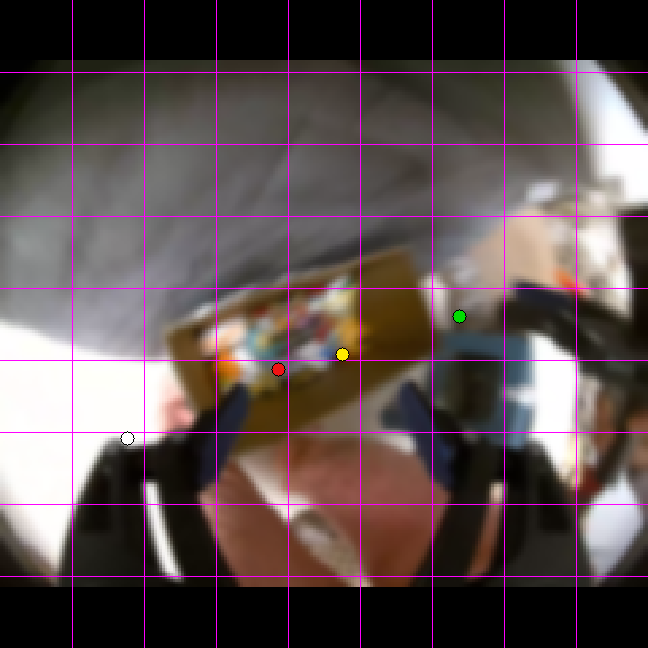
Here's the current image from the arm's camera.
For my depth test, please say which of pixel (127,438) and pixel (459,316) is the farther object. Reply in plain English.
Probably pixel (459,316).
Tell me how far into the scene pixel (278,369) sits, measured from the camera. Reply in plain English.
0.480m.
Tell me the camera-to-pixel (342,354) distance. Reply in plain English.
Looks like 0.538m.
